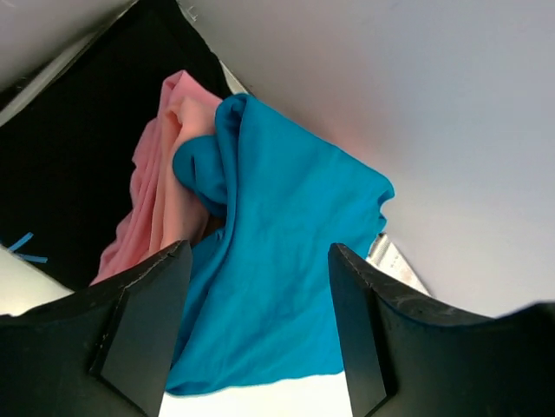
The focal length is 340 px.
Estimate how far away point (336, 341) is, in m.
0.288
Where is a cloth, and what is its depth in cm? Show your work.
Location: (293, 195)
Endpoints: (277, 379), (285, 118)
Apparent size = √((285 − 277)² + (379 − 118)²) = 261 px
True size ≈ 18.4 cm
Distance from the camera = focal length × true size / apparent size = 340 × 18.4 / 261 = 24.0 cm
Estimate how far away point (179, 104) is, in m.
0.212
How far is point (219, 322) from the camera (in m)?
0.196
